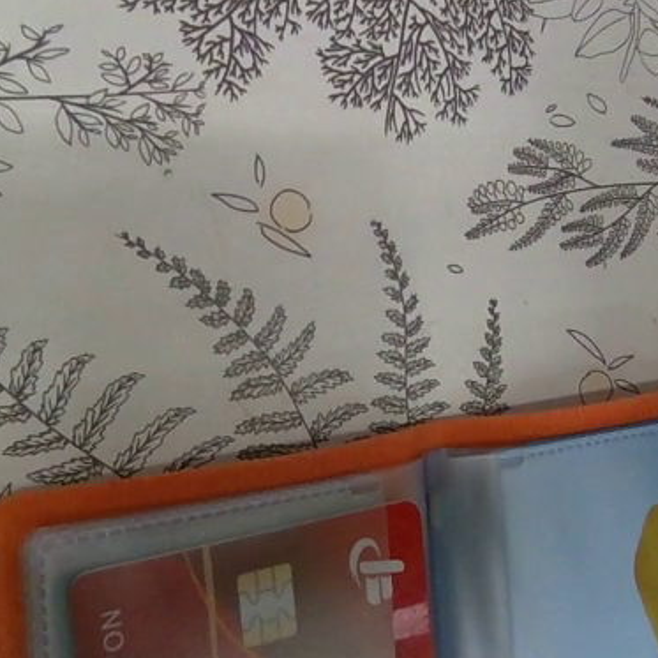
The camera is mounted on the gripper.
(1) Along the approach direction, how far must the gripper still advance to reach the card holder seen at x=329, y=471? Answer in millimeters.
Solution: The gripper's remaining advance to be level with the card holder seen at x=329, y=471 is 18mm.
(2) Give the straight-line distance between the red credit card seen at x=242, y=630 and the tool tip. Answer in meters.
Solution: The distance separating the red credit card seen at x=242, y=630 from the fingertips is 0.015m.
